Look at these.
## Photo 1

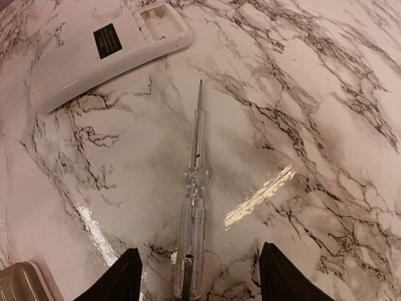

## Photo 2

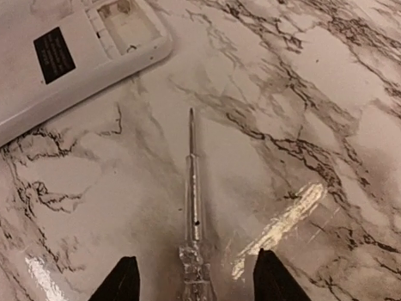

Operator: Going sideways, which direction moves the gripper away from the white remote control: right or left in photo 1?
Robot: right
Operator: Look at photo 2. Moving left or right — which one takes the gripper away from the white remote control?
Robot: right
